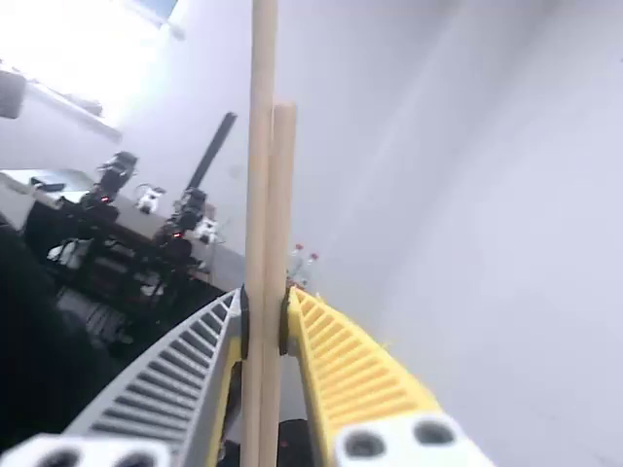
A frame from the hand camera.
| the surface at [352, 197] camera range | 2.29 meters |
| real distance the surface at [524, 155] to the surface at [314, 52] | 1.11 meters |
| d_depth(the surface at [524, 155], the surface at [107, 184]) | 0.29 meters |
